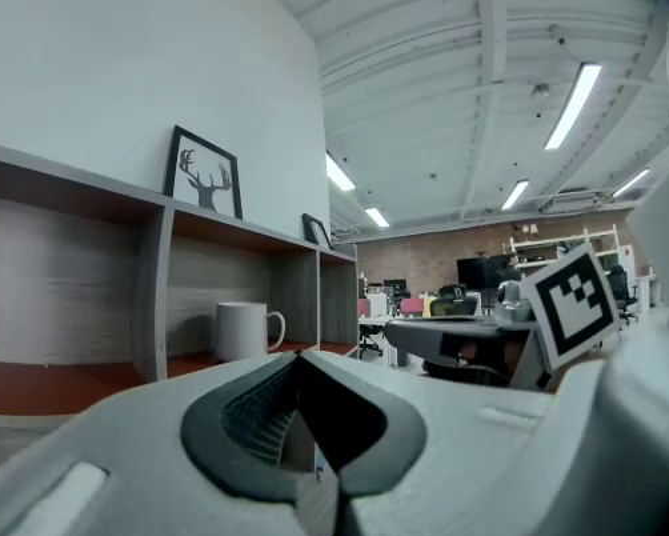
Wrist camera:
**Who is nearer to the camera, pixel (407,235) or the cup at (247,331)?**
The cup at (247,331)

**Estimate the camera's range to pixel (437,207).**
Approx. 437.9 cm

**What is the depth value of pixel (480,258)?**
Approx. 440.5 cm

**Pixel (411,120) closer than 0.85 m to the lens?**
No

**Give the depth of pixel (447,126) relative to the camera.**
Approx. 199.4 cm

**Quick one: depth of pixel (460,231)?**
Approx. 471.1 cm

